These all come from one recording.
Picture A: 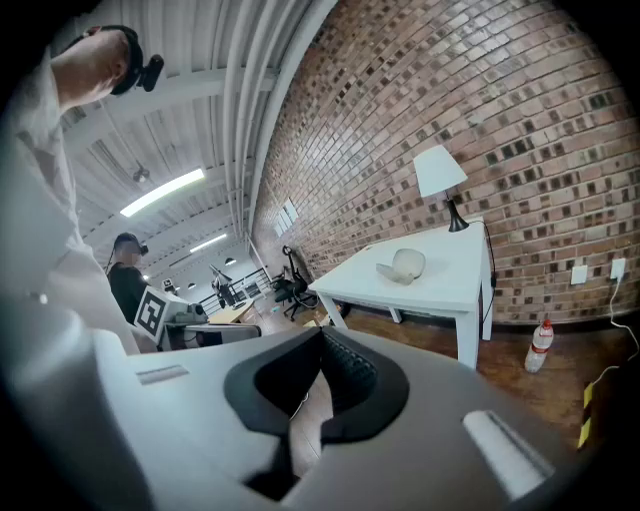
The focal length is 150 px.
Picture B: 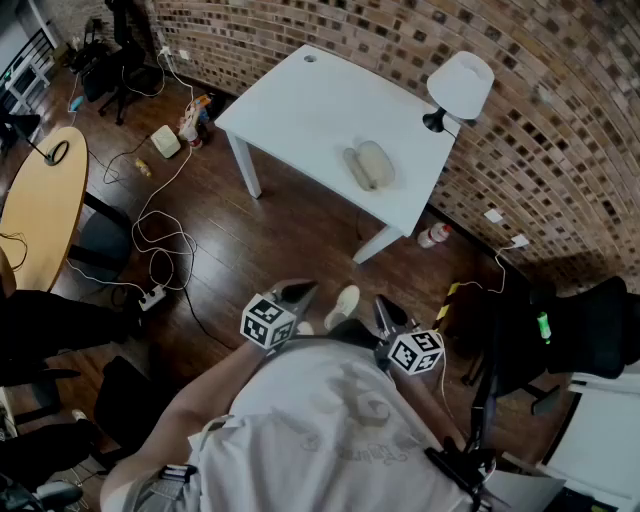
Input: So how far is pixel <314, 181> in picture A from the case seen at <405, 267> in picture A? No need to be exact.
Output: About 119 cm
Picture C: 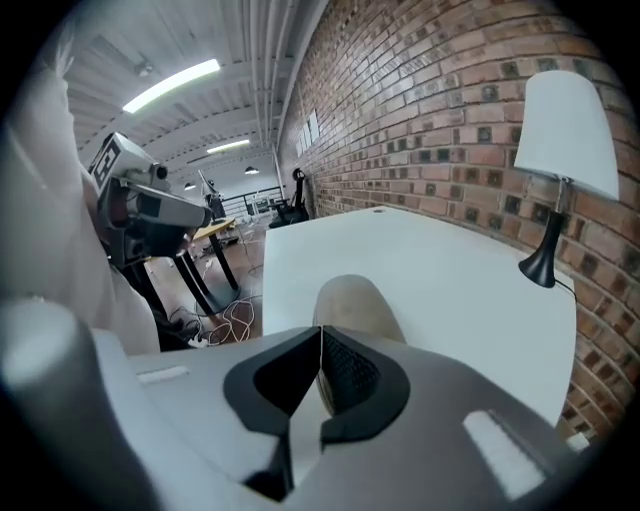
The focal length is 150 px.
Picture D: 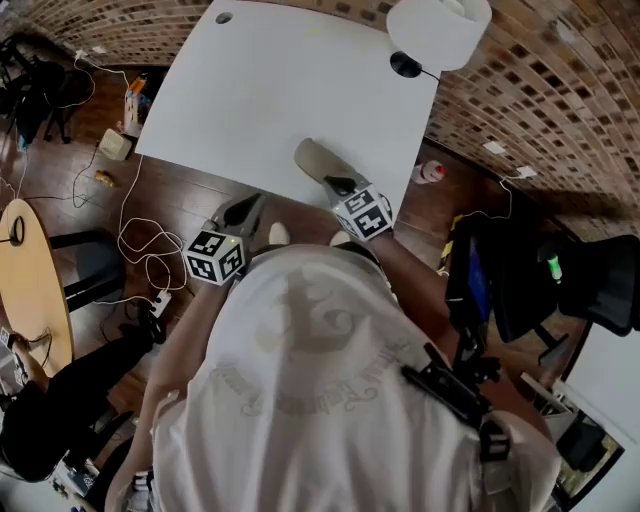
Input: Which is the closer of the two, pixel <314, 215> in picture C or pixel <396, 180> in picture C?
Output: Pixel <396, 180> in picture C
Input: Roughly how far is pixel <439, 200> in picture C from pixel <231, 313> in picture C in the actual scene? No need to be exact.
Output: About 165 cm
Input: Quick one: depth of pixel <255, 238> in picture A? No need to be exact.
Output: About 436 cm
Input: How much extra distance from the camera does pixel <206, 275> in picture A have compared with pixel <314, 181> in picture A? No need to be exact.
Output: About 264 cm
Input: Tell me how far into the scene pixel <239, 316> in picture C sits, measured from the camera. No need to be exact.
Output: About 119 cm
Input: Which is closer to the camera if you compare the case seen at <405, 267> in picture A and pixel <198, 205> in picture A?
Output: The case seen at <405, 267> in picture A
